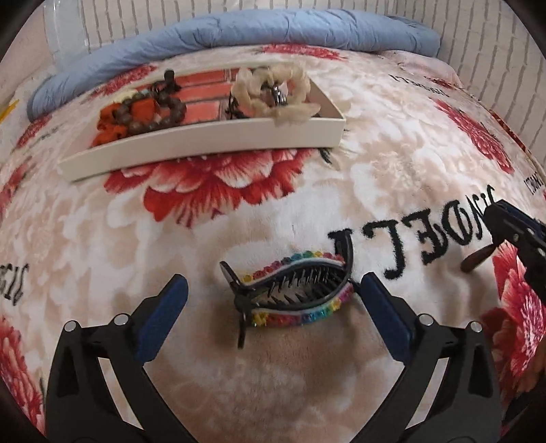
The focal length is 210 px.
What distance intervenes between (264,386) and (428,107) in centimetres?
50.7

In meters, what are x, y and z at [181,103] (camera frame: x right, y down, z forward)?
(-0.119, -0.147, 0.226)

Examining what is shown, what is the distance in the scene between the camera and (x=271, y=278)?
10.7cm

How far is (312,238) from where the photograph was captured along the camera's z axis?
14.2 centimetres

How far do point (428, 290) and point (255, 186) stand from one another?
0.515 ft

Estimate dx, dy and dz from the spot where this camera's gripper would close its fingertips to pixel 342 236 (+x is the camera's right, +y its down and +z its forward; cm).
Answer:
(4.9, -2.1, 1.2)

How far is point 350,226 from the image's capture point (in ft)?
0.49

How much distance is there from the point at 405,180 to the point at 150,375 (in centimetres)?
26.0

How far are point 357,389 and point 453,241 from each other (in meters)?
0.15

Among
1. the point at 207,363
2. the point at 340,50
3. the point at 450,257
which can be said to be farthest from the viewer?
the point at 340,50

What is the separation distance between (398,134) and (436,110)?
0.794ft

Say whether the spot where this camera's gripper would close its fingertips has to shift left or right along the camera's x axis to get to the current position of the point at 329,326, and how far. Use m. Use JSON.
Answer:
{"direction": "right", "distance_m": 0.032}

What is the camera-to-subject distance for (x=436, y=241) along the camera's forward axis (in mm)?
137

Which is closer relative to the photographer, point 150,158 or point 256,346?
point 256,346

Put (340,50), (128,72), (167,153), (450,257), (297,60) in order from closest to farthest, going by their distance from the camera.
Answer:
(450,257)
(167,153)
(297,60)
(128,72)
(340,50)

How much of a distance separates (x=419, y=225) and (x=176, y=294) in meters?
0.18

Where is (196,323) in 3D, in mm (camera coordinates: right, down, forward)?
(-44, 61, 105)

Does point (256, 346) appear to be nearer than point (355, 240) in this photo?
Yes

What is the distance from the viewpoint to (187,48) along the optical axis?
0.52 m

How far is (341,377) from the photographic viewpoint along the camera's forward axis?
85 millimetres

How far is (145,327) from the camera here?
63 millimetres

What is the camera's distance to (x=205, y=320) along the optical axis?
0.351ft

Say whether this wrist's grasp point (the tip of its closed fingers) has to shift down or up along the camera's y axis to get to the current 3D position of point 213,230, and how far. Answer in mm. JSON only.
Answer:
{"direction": "up", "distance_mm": 26}

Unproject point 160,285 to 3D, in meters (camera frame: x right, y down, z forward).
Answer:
(-0.072, 0.044, 0.116)

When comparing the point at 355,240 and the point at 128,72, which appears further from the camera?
the point at 128,72

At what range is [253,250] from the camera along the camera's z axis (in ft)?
0.44

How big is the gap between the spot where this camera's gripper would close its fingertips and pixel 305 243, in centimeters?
2.9
